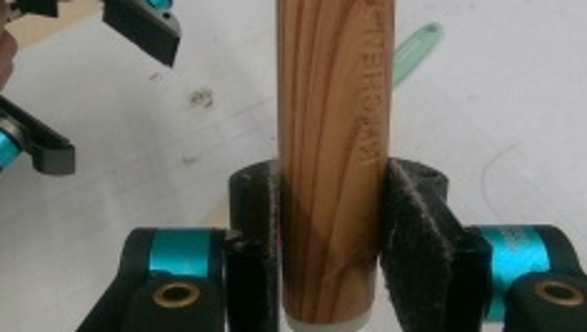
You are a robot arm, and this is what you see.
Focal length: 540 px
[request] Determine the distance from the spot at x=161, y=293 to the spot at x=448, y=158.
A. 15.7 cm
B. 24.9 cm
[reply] B.
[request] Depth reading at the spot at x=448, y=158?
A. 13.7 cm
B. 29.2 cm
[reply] B.
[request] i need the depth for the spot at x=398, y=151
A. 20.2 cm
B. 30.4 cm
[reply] B.
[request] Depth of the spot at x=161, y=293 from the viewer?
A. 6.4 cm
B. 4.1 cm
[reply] A.
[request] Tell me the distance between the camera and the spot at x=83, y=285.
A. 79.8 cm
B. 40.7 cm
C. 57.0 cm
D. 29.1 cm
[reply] D.
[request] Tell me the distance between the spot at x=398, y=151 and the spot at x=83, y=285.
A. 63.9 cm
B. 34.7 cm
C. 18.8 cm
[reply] C.
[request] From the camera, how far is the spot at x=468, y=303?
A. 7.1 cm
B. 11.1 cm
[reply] A.
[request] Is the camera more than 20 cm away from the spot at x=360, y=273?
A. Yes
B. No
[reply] B.
